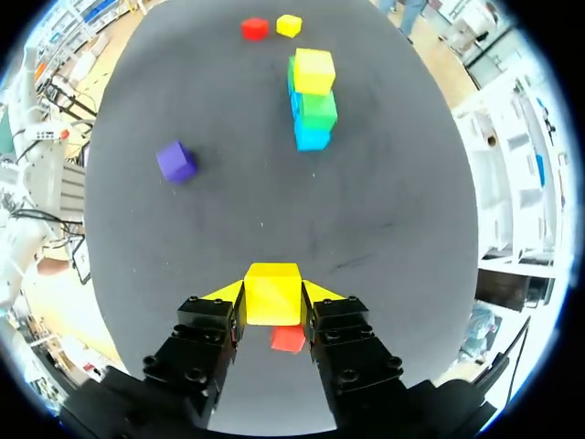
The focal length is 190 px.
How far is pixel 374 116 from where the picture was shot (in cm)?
21.5

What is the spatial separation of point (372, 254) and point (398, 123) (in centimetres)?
18.5

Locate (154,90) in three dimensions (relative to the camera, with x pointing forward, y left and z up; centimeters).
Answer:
(20.5, 19.4, 19.1)

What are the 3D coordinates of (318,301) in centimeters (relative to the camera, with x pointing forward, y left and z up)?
(8.1, -1.7, -4.0)

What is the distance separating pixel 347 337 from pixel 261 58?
0.318 metres

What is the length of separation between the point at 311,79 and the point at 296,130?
0.229 feet

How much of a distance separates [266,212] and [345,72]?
23.6cm

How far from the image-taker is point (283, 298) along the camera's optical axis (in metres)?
0.095

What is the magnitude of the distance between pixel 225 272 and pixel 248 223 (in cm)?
5.9

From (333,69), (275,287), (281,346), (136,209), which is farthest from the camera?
(136,209)

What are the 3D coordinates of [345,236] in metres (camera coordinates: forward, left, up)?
(0.204, -0.071, -0.025)

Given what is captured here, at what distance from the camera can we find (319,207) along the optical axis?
204mm

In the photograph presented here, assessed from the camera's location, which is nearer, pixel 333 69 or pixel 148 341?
pixel 333 69

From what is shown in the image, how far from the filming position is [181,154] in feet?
0.559

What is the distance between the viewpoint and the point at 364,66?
8.69 inches

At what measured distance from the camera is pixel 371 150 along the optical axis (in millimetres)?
211

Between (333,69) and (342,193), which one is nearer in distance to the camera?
(333,69)

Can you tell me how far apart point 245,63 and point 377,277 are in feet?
1.103

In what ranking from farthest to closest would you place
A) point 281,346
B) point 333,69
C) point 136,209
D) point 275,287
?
1. point 136,209
2. point 281,346
3. point 333,69
4. point 275,287

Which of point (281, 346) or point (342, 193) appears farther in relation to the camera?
point (342, 193)

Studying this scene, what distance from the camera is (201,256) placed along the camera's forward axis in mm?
196

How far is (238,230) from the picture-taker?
0.199m

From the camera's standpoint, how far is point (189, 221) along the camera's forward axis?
0.648 ft
